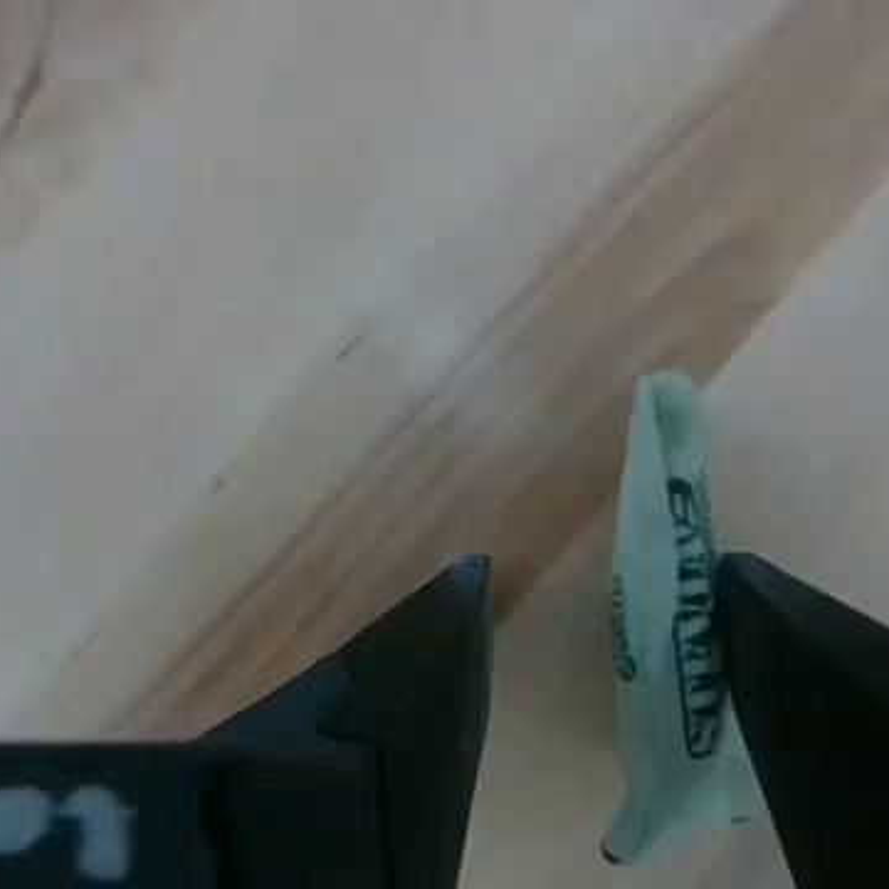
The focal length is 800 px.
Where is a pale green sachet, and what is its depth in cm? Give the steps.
Pixel: (677, 737)
Opposite edges: (678, 830), (693, 383)
Size in the image = √((693 − 678)² + (830 − 383)²) = 447 px
Real size ≈ 5.7 cm
Depth = focal length × real size ÷ size in the image = 800 × 5.7 ÷ 447 = 10.2 cm
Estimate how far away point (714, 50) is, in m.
0.113
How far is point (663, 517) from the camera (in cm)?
10.0
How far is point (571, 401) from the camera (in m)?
0.111
